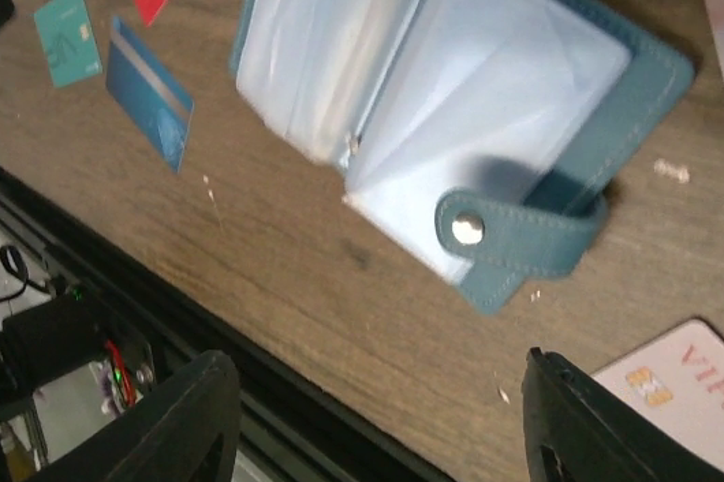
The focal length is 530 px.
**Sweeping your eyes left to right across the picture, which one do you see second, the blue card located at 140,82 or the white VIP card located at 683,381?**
the white VIP card

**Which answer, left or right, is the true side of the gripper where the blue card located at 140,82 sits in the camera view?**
left

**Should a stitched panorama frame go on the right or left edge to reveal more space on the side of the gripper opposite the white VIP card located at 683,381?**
left

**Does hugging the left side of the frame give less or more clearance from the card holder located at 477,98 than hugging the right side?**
more

